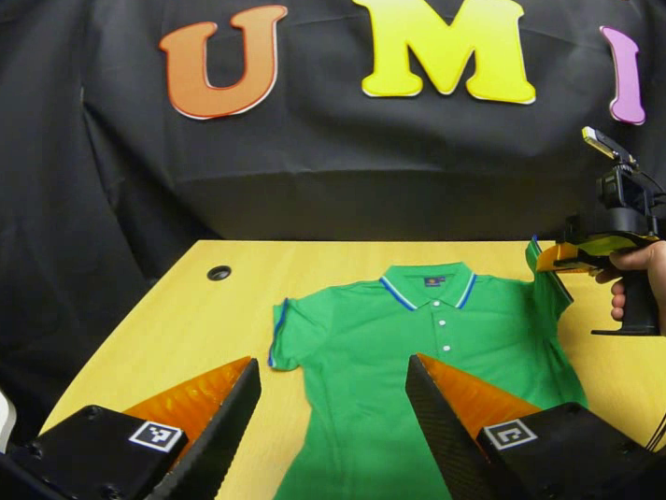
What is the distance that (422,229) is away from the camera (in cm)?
62.0

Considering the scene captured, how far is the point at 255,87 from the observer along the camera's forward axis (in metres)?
0.504

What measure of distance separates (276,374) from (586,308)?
0.519 m

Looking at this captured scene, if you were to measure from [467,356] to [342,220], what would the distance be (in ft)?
1.330

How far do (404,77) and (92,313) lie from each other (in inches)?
37.13

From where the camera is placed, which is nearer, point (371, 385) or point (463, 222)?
point (371, 385)

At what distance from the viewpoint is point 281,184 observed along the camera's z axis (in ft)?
1.988

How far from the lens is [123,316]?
66.1 cm

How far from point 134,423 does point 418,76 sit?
2.025 ft

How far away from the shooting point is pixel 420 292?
47.8 cm

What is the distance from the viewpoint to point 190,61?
0.471 meters

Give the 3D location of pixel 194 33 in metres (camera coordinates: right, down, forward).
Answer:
(-0.306, -0.532, 0.432)

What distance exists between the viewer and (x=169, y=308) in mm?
484

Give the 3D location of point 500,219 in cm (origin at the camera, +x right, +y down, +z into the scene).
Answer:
(36.4, -7.4, 57.7)

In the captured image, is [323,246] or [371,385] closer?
[371,385]

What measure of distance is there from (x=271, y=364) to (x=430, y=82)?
1.940ft

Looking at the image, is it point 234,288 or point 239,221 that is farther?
point 239,221

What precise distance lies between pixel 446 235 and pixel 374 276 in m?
0.210

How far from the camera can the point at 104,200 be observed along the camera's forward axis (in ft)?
1.901

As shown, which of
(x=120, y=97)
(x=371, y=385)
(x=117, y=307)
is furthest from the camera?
(x=117, y=307)

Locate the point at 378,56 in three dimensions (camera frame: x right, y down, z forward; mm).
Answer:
(83, -406, 441)

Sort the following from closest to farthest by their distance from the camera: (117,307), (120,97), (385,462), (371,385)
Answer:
(385,462) → (371,385) → (120,97) → (117,307)

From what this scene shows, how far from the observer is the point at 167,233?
0.713 m
